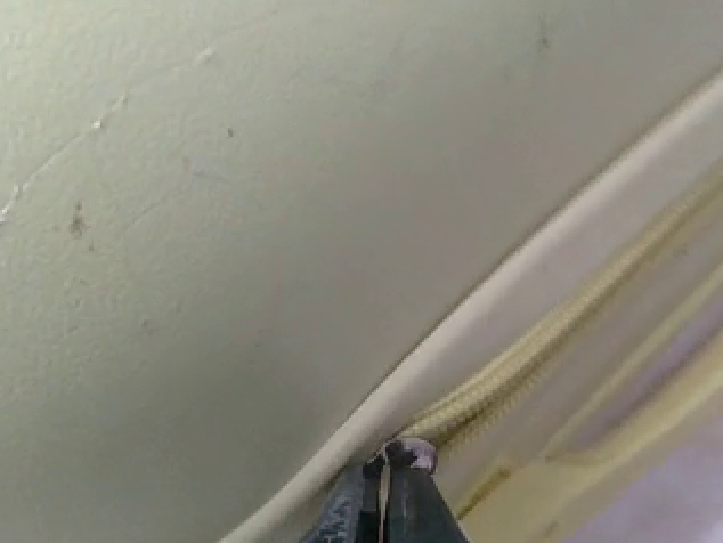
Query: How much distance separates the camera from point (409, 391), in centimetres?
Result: 14
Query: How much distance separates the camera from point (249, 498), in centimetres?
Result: 14
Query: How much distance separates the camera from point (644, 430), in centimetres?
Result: 27
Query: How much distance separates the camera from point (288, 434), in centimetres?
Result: 14
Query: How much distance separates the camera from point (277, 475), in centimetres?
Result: 14
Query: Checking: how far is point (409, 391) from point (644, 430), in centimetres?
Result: 16
